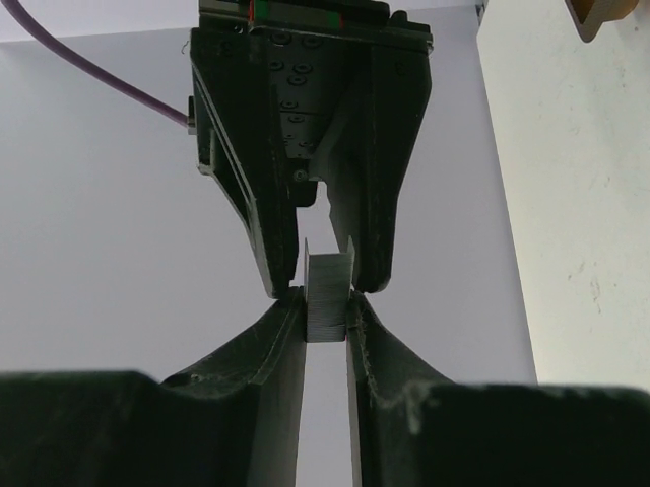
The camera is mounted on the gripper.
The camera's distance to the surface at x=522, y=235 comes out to 64.9 cm.
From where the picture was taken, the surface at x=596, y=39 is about 42.1 cm away.
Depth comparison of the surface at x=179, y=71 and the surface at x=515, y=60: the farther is the surface at x=179, y=71.
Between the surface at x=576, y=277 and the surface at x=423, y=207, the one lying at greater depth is the surface at x=423, y=207.
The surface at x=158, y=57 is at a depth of 83.8 cm.
